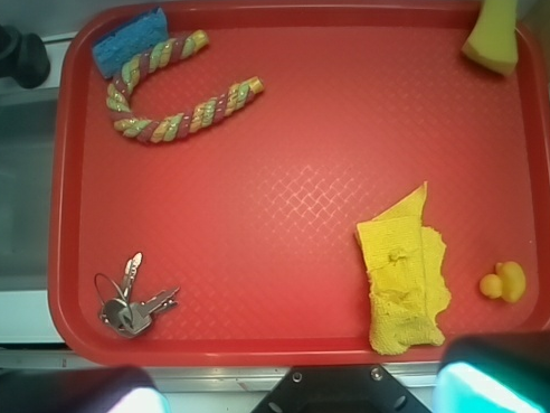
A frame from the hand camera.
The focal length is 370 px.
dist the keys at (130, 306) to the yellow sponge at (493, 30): 14.6 inches
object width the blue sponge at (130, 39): 1.0 inches
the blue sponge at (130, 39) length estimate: 2.8 inches
